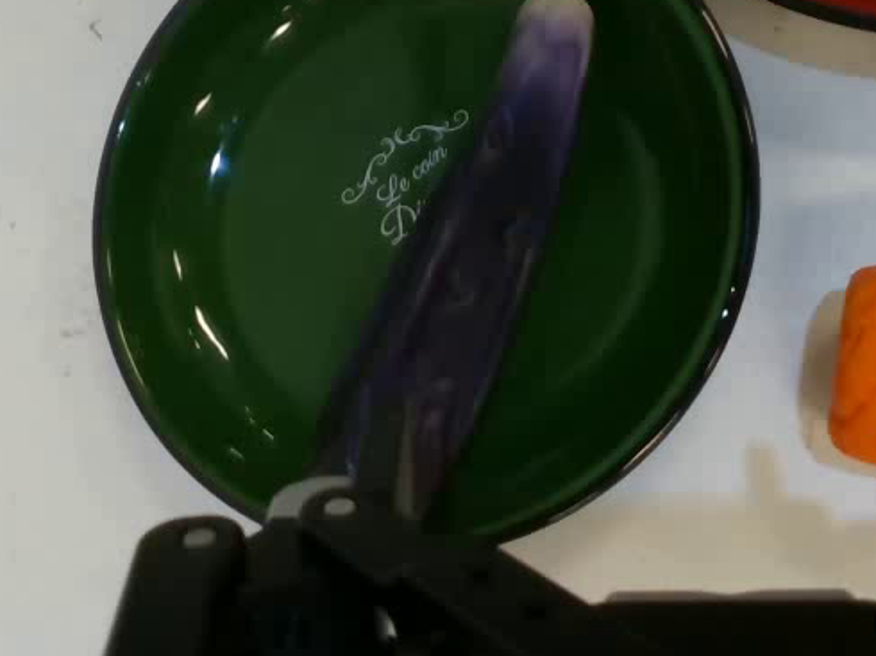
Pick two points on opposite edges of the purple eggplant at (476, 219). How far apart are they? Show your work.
Physical span ≈ 3.9 cm
Opposite edges: (431, 197), (540, 251)
Span in pixels = √((540 − 431)² + (251 − 197)²) = 122 px
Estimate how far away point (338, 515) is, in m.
0.127
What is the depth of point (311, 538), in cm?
12.5
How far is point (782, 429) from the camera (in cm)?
32.8
